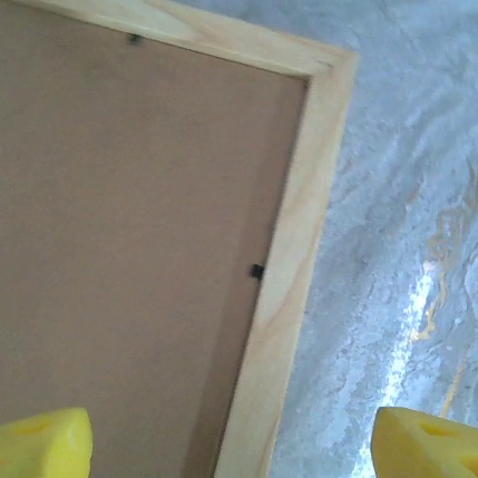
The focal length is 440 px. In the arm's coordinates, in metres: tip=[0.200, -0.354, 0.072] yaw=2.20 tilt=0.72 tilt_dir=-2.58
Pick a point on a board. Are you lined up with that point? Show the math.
Board: at (83, 192)
Where the gripper would land, going straight down: (223, 419)
Offset right in the image ≈ -0.051 m
Offset up in the image ≈ 0.076 m
Image right, in the arm's axes = (cos(yaw), sin(yaw)) = (cos(2.20), sin(2.20)) = (-0.589, 0.808)
Image up, in the arm's axes = (-sin(yaw), cos(yaw)) = (-0.808, -0.589)
Move = offset right × image right + offset up × image up = -0.051 × (-0.589, 0.808) + 0.076 × (-0.808, -0.589) = (-0.031, -0.086) m
Target = tip + move = (0.200, -0.354) + (-0.031, -0.086) = (0.169, -0.440) m
Distance to move = √((-0.031)² + (-0.086)²) = 0.091 m
Lined up (within 0.02 m)? 0.091 ≥ 0.02, so no
